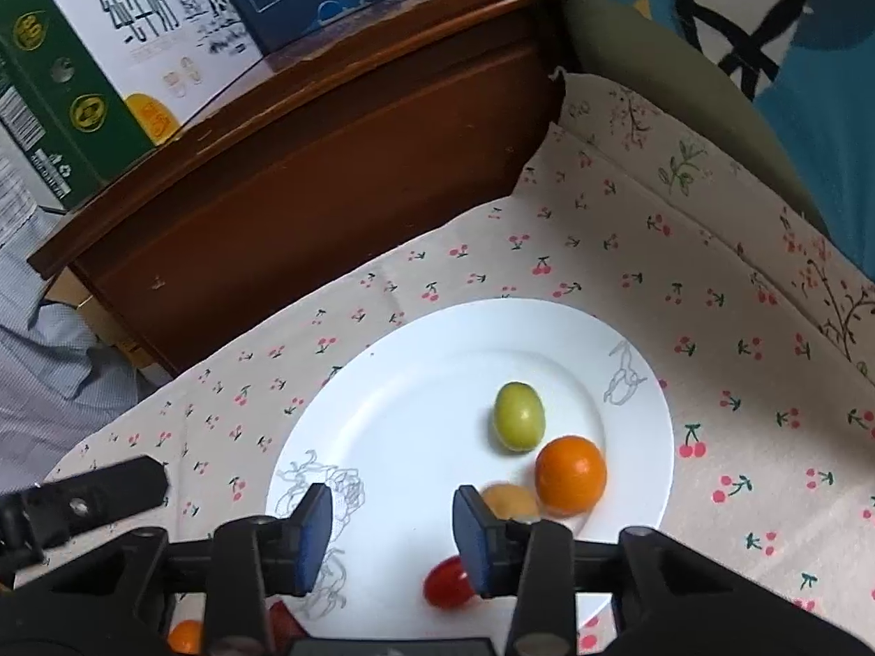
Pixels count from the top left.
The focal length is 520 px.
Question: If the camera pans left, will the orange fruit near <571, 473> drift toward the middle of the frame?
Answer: no

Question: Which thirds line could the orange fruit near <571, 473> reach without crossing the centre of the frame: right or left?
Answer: right

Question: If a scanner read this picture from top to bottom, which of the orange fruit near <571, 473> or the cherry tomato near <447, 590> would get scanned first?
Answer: the orange fruit

